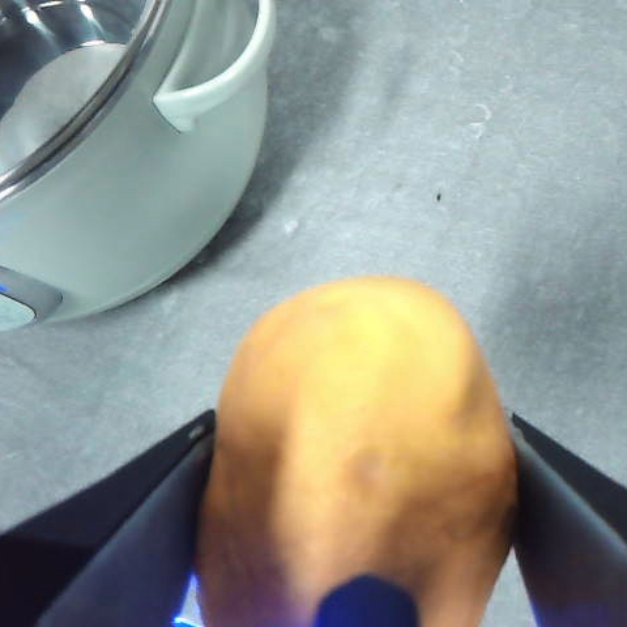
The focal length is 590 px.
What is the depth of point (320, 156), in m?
0.352
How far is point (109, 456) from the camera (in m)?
0.327
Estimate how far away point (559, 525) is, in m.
0.098
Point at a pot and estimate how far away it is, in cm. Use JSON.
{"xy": [127, 196], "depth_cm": 25.1}
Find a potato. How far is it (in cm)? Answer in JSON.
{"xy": [361, 393], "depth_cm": 9.1}
